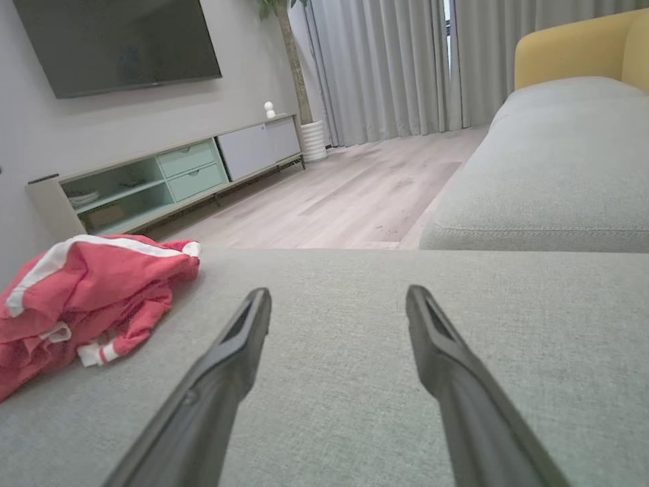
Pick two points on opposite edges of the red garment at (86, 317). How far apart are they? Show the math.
True size ~ 12.0 cm
Edge pixels: (58, 243), (103, 362)
Apparent size = sqrt((103 - 58)**2 + (362 - 243)**2) = 127 px
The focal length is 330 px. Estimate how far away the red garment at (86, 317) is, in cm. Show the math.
Distance = focal length * true size / apparent size = 330 * 12.0 / 127 = 31.2 cm
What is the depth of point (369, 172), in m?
2.428
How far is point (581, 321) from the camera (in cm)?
22.0
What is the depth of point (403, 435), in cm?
17.7
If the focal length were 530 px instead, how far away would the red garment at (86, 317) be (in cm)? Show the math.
Distance = focal length * true size / apparent size = 530 * 12.0 / 127 = 50.1 cm
